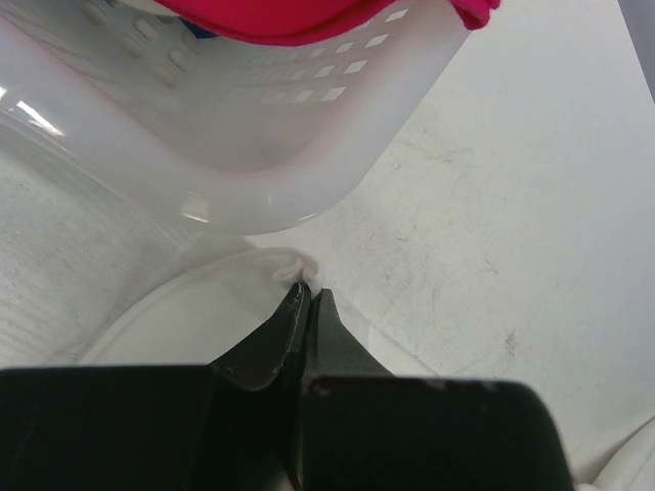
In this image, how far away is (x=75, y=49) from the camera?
5.98 inches

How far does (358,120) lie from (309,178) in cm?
2.0

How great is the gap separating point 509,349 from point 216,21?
0.289 meters

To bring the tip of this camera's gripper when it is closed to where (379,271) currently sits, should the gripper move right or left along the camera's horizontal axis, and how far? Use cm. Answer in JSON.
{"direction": "right", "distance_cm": 3.6}

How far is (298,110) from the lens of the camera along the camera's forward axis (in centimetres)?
11.3

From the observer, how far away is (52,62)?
2.70 inches

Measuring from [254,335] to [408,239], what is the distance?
16.2cm

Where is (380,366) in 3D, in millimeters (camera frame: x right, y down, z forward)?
(11, 23, 79)

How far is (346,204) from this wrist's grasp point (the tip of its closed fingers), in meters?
0.082

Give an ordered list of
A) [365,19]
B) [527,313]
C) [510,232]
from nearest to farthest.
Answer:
[365,19], [510,232], [527,313]

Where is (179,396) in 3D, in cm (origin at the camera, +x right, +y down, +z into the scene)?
(-1.2, 1.2, 3.2)

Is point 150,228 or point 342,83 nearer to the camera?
point 342,83

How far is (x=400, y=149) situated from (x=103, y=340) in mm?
179

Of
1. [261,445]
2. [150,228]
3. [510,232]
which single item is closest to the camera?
[261,445]

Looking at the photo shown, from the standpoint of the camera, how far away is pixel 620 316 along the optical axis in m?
0.372

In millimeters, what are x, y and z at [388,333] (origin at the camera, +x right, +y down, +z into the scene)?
(38, 50, 242)

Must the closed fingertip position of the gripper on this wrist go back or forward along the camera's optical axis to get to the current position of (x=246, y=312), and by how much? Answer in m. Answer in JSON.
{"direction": "forward", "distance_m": 0.050}

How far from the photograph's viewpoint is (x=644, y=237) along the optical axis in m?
0.375

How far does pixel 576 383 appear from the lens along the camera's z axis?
349 millimetres

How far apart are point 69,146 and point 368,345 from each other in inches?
7.68

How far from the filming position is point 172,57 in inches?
6.51

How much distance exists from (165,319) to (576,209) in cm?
31.3

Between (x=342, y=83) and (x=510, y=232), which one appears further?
(x=510, y=232)

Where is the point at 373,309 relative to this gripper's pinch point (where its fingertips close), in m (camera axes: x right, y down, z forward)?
(0.033, 0.017, 0.085)

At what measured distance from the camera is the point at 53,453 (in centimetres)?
2.9

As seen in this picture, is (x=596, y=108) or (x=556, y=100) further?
(x=596, y=108)

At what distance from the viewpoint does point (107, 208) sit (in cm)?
16.5
